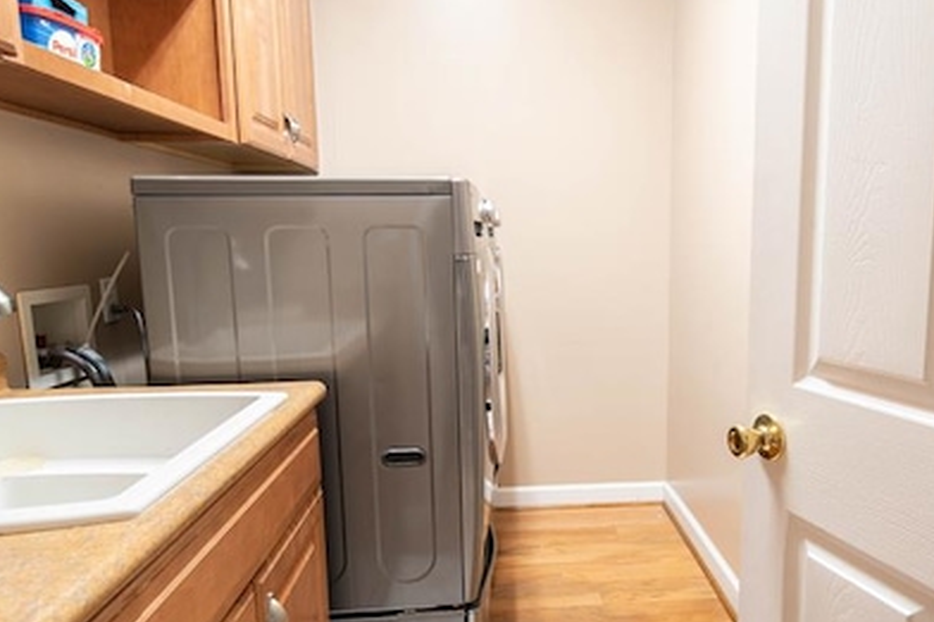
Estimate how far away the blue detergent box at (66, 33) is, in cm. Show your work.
Endpoints: (19, 18), (102, 52)
True size ≈ 15.3 cm
Size in the image = sqrt((102 - 19)^2 + (52 - 18)^2) = 90 px
Focal length ≈ 660 px
Distance from the camera = focal length * true size / size in the image = 660 * 15.3 / 90 = 112.2 cm
